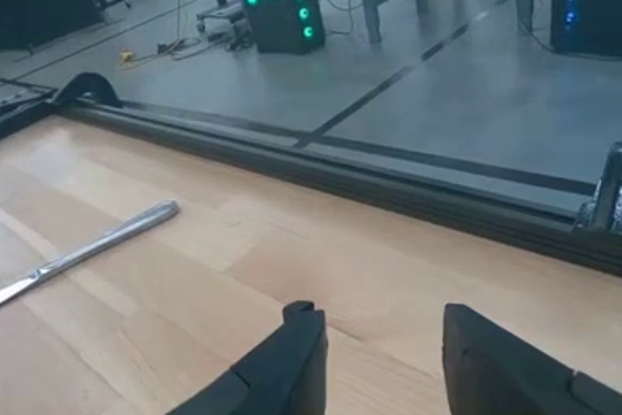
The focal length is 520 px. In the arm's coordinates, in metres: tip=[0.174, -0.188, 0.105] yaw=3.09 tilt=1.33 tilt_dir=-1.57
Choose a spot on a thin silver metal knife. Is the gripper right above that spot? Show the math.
Thin silver metal knife: at (163, 210)
Where the gripper would land: below the image
Error right in the image ≈ -0.174 m
Error up in the image ≈ 0.280 m
Image right, in the arm's axes = (cos(yaw), sin(yaw)) = (cos(3.09), sin(3.09)) = (-0.999, 0.052)
Image up, in the arm's axes = (-sin(yaw), cos(yaw)) = (-0.052, -0.999)
Move = error right × image right + error up × image up = -0.174 × (-0.999, 0.052) + 0.280 × (-0.052, -0.999) = (0.159, -0.289) m
Target = tip + move = (0.174, -0.188) + (0.159, -0.289) = (0.333, -0.477) m
Length of the move = √(0.159² + (-0.289)²) = 0.330 m
Lined up (within 0.02 m)? 0.330 ≥ 0.02, so no
